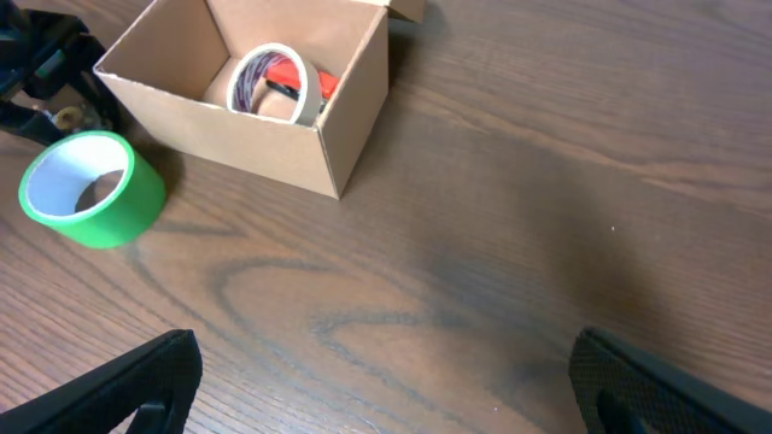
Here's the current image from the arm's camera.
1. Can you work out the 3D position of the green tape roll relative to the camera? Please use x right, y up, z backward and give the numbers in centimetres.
(-25.5, 5.6, -34.4)
